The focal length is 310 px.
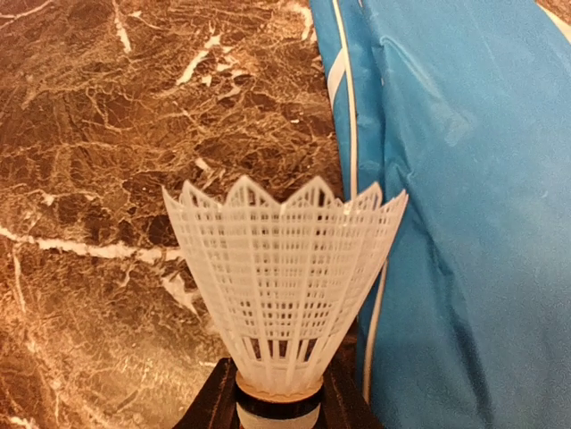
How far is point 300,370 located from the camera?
2.82 inches

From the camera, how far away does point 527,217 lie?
0.101 m

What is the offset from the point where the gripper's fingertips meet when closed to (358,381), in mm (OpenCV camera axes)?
(28, 7, 1)

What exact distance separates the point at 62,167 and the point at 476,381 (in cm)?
22.3

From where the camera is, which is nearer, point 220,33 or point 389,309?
point 389,309

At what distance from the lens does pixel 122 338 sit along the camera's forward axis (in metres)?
0.116

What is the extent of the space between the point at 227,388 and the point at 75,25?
271mm

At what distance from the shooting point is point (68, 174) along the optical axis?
14.0cm

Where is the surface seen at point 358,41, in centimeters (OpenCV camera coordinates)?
(3.9, -8.3, 12.7)

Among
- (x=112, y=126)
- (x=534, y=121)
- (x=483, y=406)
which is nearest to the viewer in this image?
(x=483, y=406)

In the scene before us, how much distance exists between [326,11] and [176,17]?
9.7cm

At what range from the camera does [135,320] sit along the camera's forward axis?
0.387 ft

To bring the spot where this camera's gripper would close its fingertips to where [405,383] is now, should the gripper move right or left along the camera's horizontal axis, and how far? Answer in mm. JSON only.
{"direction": "right", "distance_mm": 44}

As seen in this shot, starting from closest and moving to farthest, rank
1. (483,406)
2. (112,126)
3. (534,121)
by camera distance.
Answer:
(483,406) → (534,121) → (112,126)

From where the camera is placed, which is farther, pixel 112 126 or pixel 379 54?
pixel 112 126

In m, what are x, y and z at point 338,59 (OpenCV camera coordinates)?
(0.029, -0.074, 0.131)

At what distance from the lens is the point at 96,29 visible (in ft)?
0.560

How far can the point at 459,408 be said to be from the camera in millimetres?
85

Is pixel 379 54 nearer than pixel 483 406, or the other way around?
pixel 483 406

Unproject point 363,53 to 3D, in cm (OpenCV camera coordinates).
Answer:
(4.0, -7.5, 12.5)

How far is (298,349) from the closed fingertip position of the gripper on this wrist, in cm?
2.9

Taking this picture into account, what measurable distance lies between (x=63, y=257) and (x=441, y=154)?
0.591 ft

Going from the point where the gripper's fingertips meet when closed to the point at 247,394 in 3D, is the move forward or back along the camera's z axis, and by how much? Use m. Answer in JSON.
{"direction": "back", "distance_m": 0.020}

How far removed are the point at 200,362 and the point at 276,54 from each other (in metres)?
0.150

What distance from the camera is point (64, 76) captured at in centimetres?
16.1

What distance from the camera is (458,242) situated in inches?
3.91

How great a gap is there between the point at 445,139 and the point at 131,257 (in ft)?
0.469
